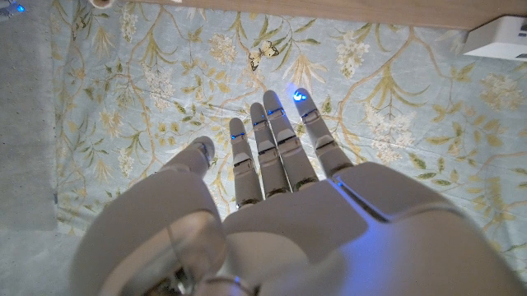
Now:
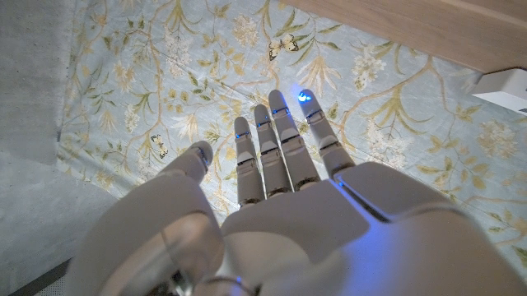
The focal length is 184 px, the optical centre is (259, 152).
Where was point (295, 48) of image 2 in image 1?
[275, 52]
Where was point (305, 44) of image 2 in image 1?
[284, 47]
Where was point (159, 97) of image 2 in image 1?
[149, 134]
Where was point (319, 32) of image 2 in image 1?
[296, 31]
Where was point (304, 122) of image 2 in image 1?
[300, 122]
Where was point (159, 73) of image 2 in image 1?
[145, 110]
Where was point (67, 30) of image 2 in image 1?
[48, 91]
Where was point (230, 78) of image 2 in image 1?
[216, 98]
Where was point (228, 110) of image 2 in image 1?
[221, 130]
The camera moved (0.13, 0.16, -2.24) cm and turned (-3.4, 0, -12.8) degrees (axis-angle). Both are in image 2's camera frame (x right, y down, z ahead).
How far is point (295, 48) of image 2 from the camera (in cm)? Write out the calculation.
Match in image 1: (275, 52)
Lens distortion: small, but non-square pixels can throw off triangulation
Estimated depth: about 50.9 cm
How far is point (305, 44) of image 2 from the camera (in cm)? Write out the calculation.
Match in image 1: (284, 47)
Lens distortion: small, but non-square pixels can throw off triangulation
Estimated depth: about 50.1 cm
